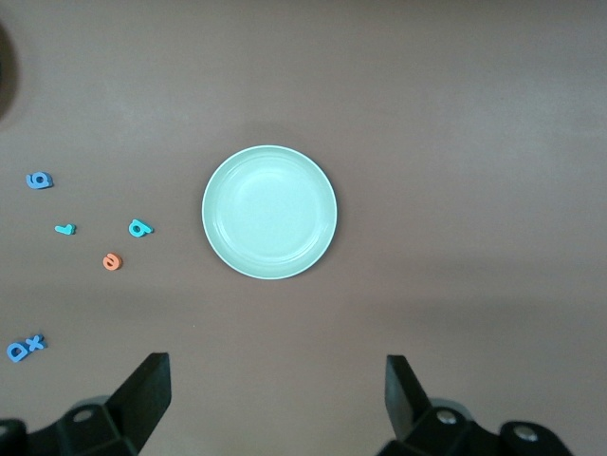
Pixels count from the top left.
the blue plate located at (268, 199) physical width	19.8cm
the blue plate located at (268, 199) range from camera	55.8cm
